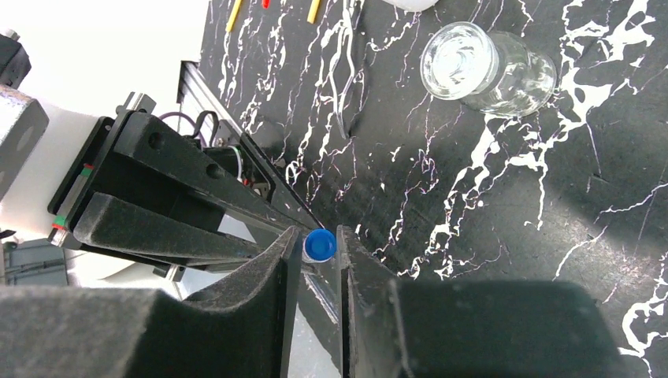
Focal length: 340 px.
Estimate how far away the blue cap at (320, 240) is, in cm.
12.4
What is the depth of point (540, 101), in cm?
21.5
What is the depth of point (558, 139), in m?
0.218
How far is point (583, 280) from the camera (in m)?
0.214
